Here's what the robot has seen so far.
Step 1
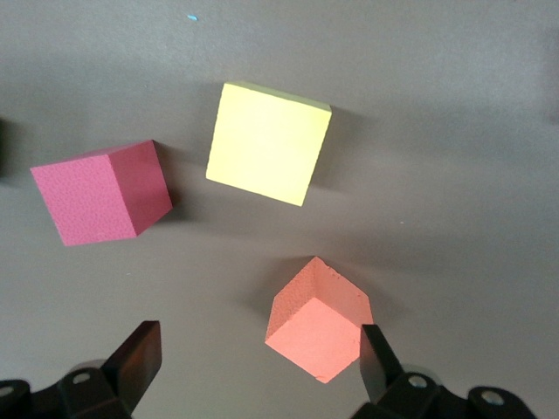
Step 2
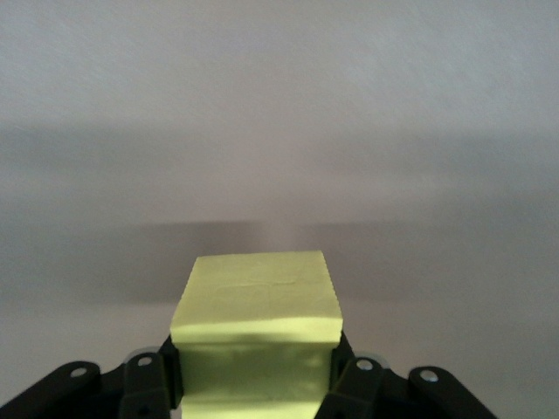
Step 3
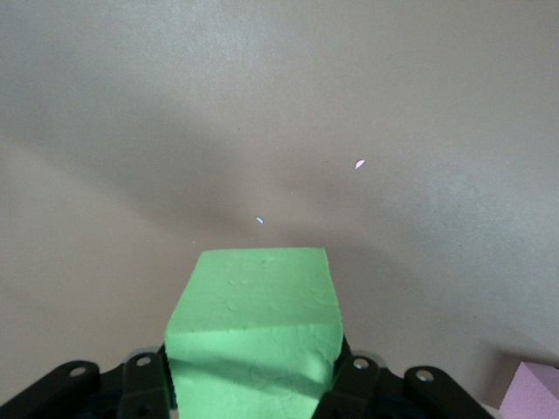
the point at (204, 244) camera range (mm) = 290
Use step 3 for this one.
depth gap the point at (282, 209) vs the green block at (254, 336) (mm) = 165
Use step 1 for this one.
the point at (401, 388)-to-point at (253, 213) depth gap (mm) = 182
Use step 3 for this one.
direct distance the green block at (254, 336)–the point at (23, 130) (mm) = 275
